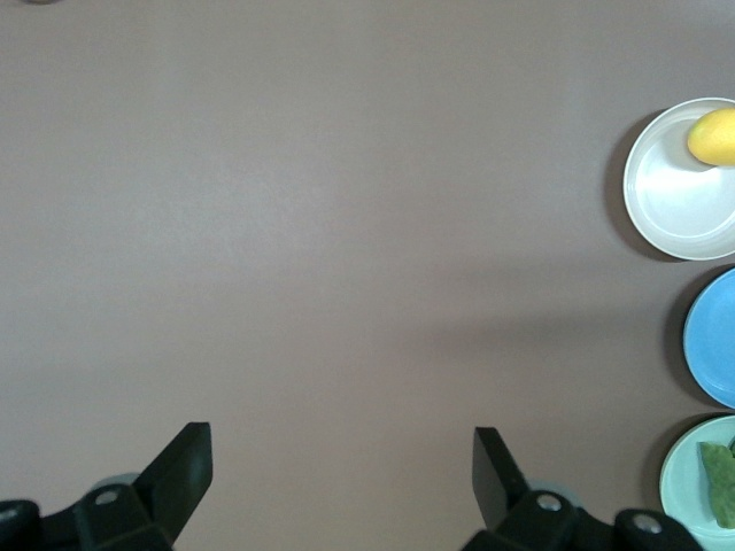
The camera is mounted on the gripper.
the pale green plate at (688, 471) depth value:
598 mm.
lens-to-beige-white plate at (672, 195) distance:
562 mm.
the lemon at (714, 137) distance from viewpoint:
506 mm.
